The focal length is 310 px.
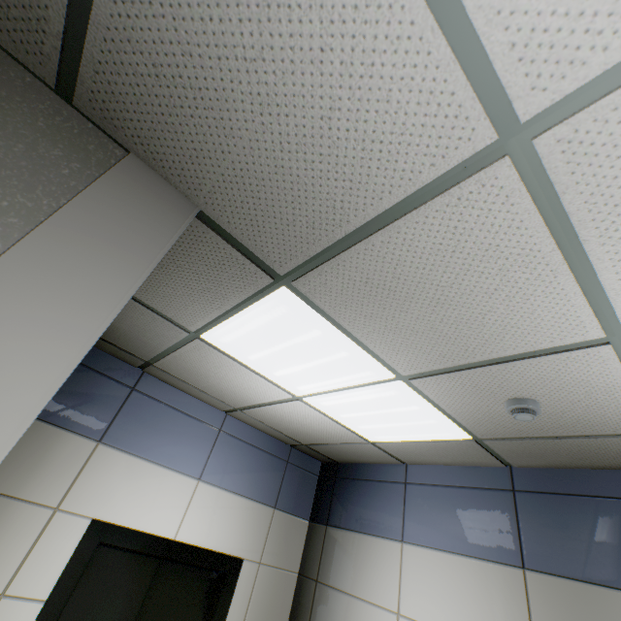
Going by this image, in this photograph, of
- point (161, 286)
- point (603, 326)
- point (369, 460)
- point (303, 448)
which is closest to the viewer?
point (603, 326)

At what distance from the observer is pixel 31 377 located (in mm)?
762

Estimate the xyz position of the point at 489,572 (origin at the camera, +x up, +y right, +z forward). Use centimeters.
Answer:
(-198, 135, 234)

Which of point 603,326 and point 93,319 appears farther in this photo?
point 603,326

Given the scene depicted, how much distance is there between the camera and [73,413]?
2.60 m

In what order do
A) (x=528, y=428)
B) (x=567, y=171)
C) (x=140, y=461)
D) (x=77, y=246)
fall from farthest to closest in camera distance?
(x=140, y=461) → (x=528, y=428) → (x=77, y=246) → (x=567, y=171)

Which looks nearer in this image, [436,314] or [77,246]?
[77,246]

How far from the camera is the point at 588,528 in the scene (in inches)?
83.1

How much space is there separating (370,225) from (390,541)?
317cm

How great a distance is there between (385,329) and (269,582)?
3309 millimetres

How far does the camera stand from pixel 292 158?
100 cm

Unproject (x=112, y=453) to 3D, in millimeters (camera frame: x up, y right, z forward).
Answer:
(-1241, -1721, 2693)

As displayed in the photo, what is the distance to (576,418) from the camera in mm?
1789

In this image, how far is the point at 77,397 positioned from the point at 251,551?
231cm

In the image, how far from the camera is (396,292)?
4.45 ft

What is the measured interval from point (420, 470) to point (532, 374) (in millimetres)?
2055

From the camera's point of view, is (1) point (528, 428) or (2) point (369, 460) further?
(2) point (369, 460)

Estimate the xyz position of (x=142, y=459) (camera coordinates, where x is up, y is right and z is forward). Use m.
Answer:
(-1.36, -1.53, 2.83)

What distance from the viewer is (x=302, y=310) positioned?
1.63 meters

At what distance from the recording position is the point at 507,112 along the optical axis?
78cm

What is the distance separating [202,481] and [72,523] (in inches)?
41.0

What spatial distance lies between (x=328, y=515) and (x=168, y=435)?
2.07m

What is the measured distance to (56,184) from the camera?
0.96 m
